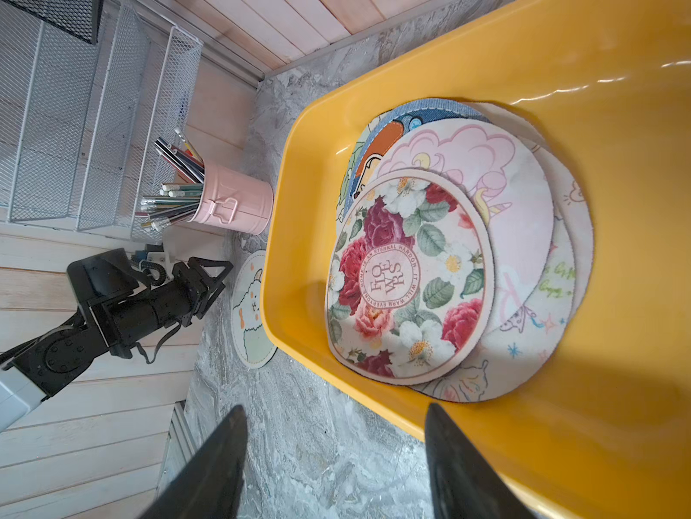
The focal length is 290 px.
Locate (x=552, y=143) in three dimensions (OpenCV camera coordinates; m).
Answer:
(0.148, -0.077, 0.209)

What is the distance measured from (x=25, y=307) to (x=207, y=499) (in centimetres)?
65.4

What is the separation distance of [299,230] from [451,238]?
19.5 centimetres

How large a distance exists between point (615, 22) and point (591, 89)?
3.4cm

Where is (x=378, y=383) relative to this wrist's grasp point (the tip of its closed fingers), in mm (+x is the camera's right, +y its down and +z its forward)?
(27, 42, 136)

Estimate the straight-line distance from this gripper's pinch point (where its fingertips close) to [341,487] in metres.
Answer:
0.283

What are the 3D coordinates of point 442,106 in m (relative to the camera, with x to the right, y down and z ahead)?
(0.086, -0.127, 0.258)

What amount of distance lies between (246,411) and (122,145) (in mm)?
470

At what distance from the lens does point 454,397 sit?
211mm

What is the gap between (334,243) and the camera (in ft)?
1.198

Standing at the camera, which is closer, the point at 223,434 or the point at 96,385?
the point at 223,434

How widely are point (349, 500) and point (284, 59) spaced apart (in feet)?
2.095

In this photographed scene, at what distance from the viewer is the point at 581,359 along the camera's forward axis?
183 millimetres

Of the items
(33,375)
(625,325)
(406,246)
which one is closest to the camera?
(625,325)

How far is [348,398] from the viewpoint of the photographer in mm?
324

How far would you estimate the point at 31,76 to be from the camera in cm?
40.6

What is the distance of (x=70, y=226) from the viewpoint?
0.485 m

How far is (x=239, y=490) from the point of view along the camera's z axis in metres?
0.087

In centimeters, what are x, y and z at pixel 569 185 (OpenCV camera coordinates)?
(14.9, -4.6, 19.5)

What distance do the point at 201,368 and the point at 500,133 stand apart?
68.6 centimetres

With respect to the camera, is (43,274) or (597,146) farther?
(43,274)

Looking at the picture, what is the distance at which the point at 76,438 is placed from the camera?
1.862ft

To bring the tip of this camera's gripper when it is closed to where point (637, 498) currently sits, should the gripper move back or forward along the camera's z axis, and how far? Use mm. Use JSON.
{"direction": "forward", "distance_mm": 38}

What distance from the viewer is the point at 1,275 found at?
451mm

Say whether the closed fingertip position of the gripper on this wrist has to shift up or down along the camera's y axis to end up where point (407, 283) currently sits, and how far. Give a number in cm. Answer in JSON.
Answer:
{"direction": "up", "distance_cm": 3.0}

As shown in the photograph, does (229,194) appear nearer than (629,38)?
No

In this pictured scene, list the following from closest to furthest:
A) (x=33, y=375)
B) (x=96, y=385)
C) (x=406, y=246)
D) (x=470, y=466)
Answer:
(x=470, y=466)
(x=406, y=246)
(x=33, y=375)
(x=96, y=385)
